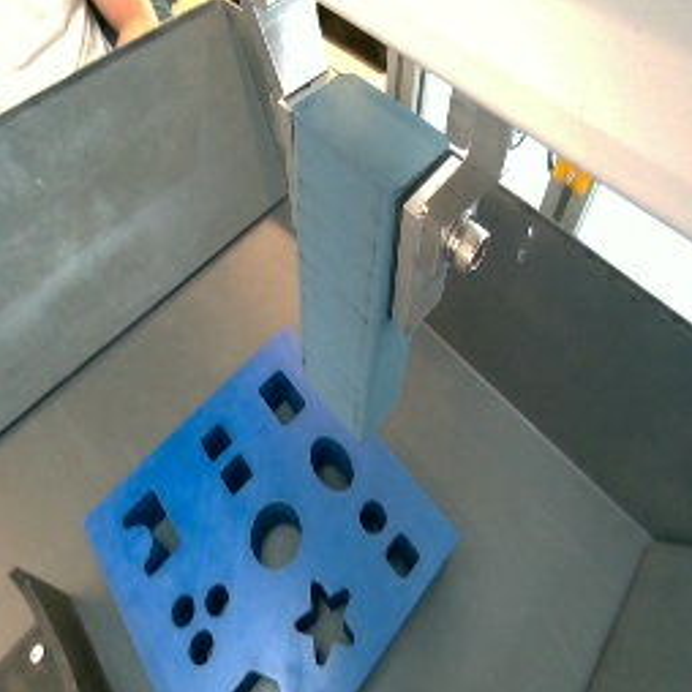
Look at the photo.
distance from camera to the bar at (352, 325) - 14.4 cm
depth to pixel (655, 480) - 37.3 cm
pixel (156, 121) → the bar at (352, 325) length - 48.0 cm
